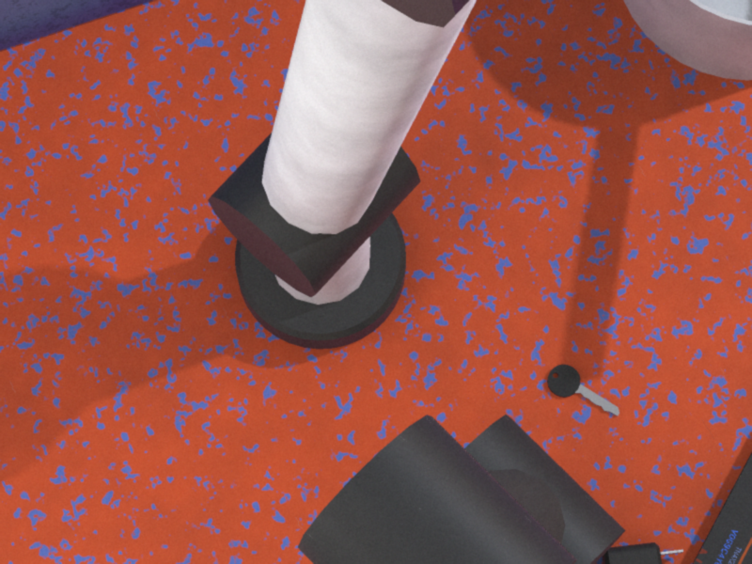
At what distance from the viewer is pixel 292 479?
156.4cm

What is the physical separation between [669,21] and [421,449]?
0.618 meters

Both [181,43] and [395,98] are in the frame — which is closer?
[395,98]

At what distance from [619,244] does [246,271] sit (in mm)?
271

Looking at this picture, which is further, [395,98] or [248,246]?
[248,246]

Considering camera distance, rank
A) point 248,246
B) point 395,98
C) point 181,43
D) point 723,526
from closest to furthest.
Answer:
point 395,98 → point 248,246 → point 723,526 → point 181,43

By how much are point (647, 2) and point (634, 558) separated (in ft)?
1.306

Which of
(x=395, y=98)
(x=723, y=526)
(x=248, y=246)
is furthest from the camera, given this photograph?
(x=723, y=526)

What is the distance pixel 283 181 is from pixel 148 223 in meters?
0.343

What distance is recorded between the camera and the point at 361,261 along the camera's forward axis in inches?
59.56

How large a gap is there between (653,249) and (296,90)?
0.553m

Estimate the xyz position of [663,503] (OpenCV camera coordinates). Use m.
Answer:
(0.201, 0.155, 1.559)

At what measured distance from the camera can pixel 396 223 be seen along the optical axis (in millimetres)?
1577

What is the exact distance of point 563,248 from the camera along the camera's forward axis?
1606 millimetres

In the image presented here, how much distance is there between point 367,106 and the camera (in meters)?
1.050

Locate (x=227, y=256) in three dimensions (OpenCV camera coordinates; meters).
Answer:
(-0.107, -0.019, 1.605)

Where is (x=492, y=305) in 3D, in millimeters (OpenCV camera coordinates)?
(83, 17, 1596)

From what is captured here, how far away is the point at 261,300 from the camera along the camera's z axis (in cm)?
156.1

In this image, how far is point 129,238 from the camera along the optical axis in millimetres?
1608

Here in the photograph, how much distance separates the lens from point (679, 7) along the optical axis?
5.103 feet

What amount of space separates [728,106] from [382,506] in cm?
68.1

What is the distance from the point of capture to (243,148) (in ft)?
5.333
